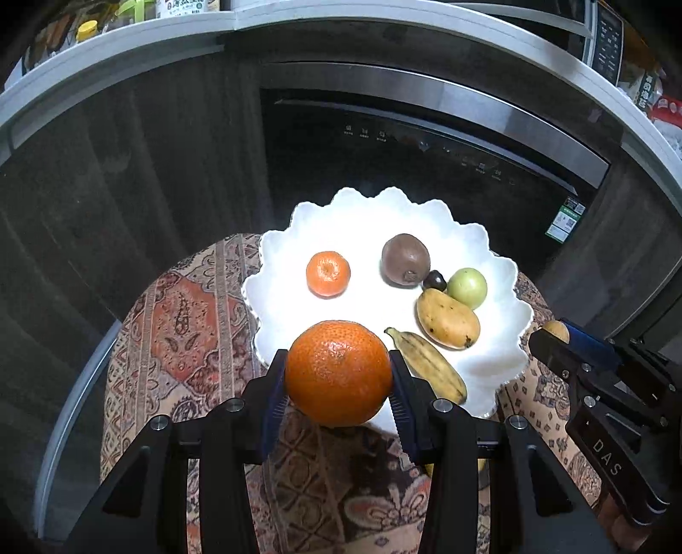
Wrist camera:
Work out how far the spot at column 501, row 299 is from the camera's viewpoint.
10.0 in.
Which one is farther, camera-wise: the spot at column 284, row 100 or the spot at column 456, row 414?
The spot at column 284, row 100.
Can you estimate how far the spot at column 170, row 334 is from the spot at column 273, row 83?
16.6 in.
camera to the spot at column 170, row 334 distance pls
10.0 in.
At what distance from the camera does the spot at column 411, row 217 appear?
12.7 in.
How far away does the spot at column 273, row 83 sit from the point where this was shot?
13.3 in.
Estimate the camera's range to the spot at column 125, row 315.
12.8 in.
